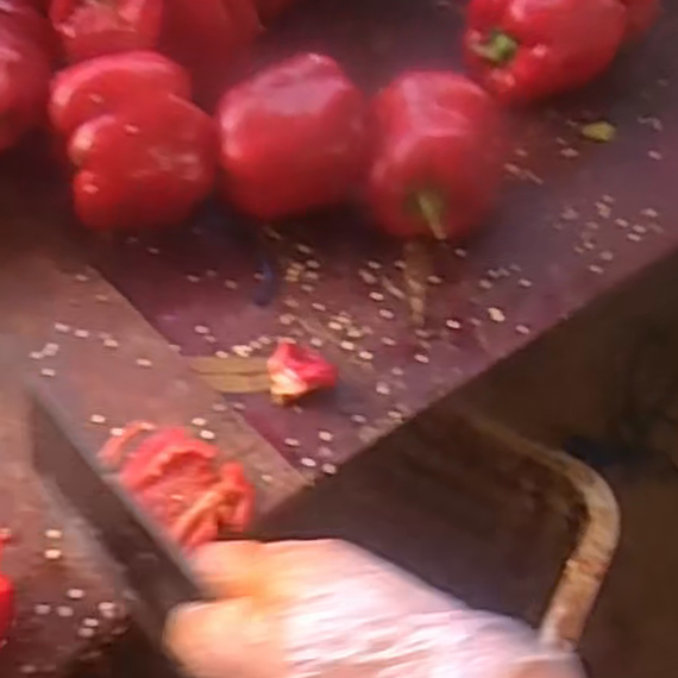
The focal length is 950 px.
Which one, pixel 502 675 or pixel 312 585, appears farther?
pixel 312 585

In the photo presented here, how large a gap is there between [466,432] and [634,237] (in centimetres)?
16.2

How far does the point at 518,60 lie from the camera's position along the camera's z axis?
652mm

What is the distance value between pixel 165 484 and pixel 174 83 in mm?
235

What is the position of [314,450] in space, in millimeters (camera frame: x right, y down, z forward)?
(-13, 58, 495)

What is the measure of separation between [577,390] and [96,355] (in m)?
0.616

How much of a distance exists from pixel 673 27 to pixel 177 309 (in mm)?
462

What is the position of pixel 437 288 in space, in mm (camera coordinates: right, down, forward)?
(58, -30, 570)

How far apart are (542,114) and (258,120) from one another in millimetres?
229

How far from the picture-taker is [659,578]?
833 mm

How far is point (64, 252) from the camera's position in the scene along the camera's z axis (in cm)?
55.4

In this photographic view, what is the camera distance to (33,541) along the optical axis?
0.434m

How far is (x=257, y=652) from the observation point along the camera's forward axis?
28.7 cm

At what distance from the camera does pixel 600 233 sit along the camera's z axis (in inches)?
24.05

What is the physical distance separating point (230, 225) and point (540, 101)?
9.30 inches

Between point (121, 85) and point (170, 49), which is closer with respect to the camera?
point (121, 85)

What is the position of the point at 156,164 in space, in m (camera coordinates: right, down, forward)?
(-0.104, -0.099, 0.537)

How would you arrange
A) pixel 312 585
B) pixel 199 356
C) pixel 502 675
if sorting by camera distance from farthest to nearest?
pixel 199 356
pixel 312 585
pixel 502 675

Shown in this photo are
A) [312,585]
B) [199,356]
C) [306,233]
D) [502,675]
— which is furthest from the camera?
[306,233]

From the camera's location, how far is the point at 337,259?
0.580 meters

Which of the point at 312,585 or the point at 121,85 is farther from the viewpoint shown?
the point at 121,85

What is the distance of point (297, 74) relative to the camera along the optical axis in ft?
1.866

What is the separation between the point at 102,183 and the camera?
0.529 meters
